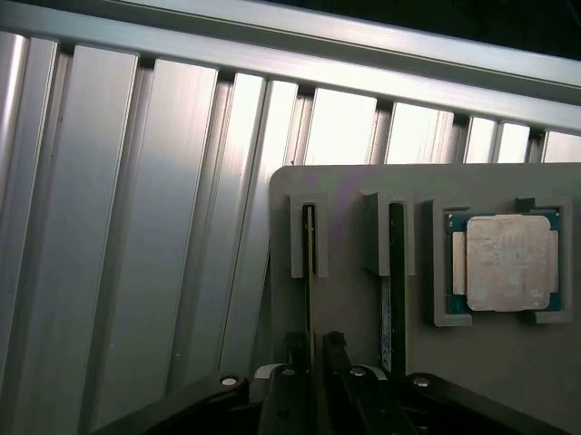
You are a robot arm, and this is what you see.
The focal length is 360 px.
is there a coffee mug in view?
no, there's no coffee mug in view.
Tell me the distance from the viewpoint to the square silver processor chip at 501,263. A rough figure will do.
Approx. 16 cm.
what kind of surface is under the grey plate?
it's a silver metal surface with long grooves running along it.
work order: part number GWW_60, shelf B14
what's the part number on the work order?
the part number is GWW_60.
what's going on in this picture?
a black gripper is reaching toward a thin upright board in a grey holder, with another thin board and a square silver chip held beside it, all over a ridged metal surface.
